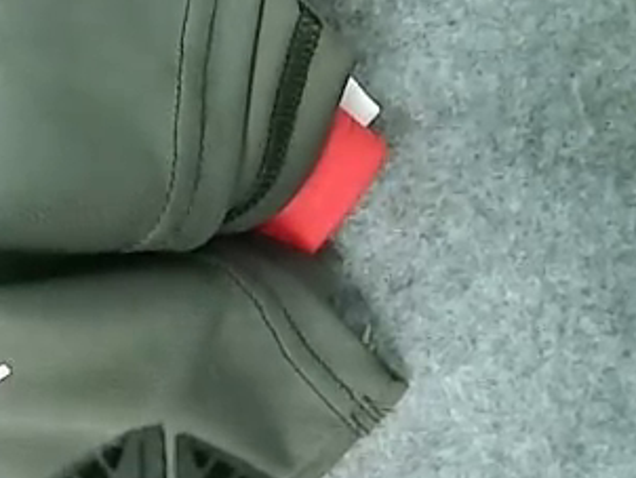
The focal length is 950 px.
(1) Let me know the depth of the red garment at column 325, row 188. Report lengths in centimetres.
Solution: about 25.2 centimetres
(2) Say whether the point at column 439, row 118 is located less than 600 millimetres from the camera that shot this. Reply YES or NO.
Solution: YES
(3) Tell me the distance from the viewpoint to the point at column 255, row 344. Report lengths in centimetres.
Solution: about 23.6 centimetres
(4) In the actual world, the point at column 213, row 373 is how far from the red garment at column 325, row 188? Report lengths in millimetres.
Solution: about 59 millimetres
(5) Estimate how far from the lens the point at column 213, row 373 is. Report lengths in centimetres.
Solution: about 22.6 centimetres
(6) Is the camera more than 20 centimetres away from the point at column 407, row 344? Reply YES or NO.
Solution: YES
